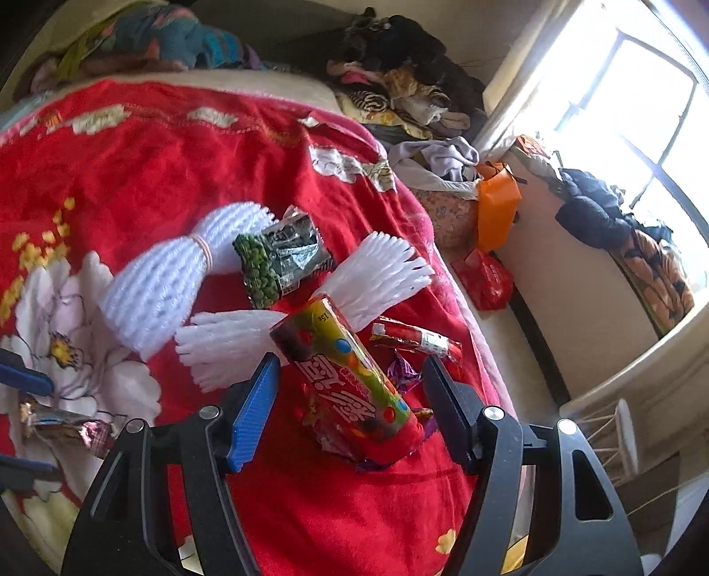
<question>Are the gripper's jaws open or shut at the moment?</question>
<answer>Open</answer>
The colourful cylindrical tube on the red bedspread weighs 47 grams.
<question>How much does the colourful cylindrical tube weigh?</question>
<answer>The colourful cylindrical tube weighs 47 grams.</answer>
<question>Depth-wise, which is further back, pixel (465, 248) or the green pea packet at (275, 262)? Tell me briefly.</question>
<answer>Pixel (465, 248) is the more distant one.</answer>
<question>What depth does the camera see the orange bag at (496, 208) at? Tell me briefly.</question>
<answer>The depth is 1174 mm.</answer>
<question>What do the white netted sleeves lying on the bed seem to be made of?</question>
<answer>They seem to be made of soft plastic foam.</answer>
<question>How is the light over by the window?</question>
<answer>Very bright and washed out</answer>
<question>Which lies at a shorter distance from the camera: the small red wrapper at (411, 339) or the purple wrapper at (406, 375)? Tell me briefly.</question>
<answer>It looks like the purple wrapper is nearer.</answer>
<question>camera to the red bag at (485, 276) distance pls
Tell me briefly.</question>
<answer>Around 1240 mm.</answer>
